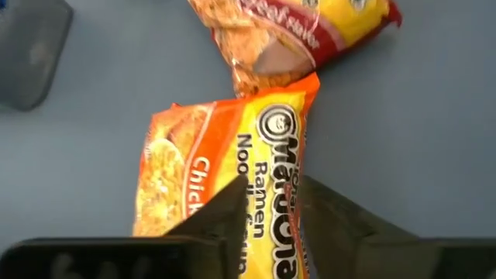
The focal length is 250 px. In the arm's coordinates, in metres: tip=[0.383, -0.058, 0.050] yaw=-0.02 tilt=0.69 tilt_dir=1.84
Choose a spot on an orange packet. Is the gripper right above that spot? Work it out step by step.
Orange packet: at (218, 164)
Going straight down, the gripper lands at: (276, 188)
Error right in the picture ≈ -0.031 m
Error up in the picture ≈ 0.013 m
Picture right, in the arm's axes = (cos(yaw), sin(yaw)) = (cos(-0.02), sin(-0.02)) = (1.000, -0.020)
Picture up, in the arm's axes = (-sin(yaw), cos(yaw)) = (0.020, 1.000)
Move = error right × picture right + error up × picture up = -0.031 × (1.000, -0.020) + 0.013 × (0.020, 1.000) = (-0.031, 0.014) m
Goal = tip + move = (0.383, -0.058) + (-0.031, 0.014) = (0.352, -0.044) m
Length of the move = √((-0.031)² + 0.014²) = 0.034 m
Lined up (within 0.02 m)? 0.034 ≥ 0.02, so no
